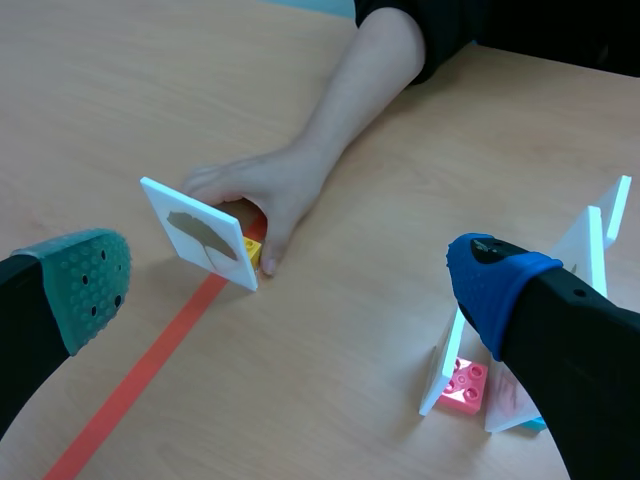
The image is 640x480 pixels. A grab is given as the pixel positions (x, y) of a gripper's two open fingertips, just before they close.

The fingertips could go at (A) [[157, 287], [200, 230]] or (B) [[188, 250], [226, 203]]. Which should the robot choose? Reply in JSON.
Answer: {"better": "B", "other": "finger_hits_object"}

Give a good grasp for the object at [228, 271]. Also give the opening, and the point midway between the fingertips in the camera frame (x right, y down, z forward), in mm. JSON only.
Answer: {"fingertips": [[152, 237], [242, 208]], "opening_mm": 74, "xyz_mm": [-102, -12, 312]}

